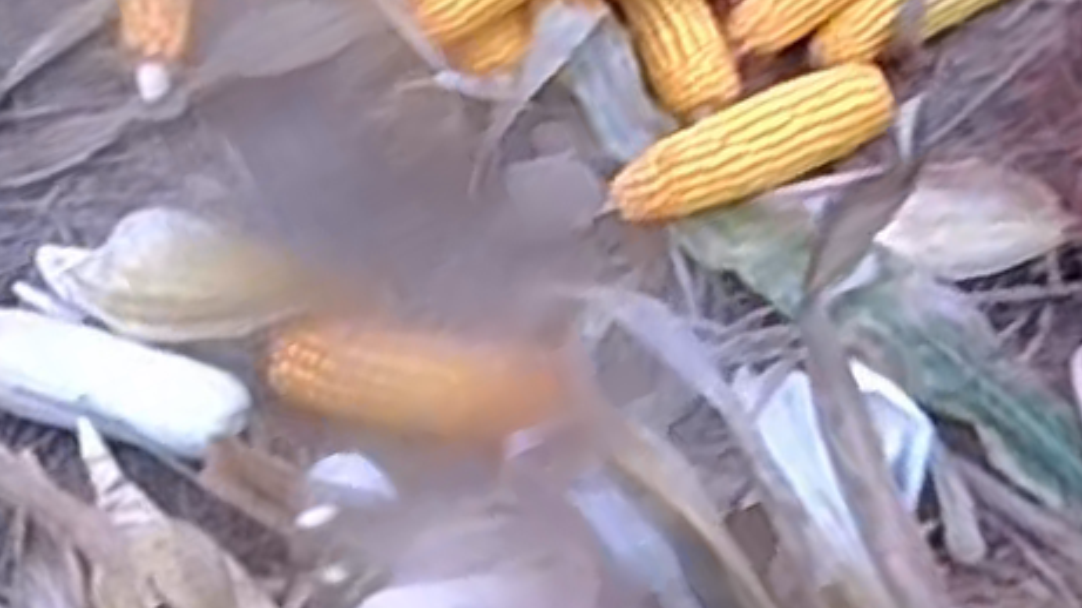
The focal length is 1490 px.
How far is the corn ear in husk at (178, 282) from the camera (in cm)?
84.0
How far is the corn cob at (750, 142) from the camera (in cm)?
91.3
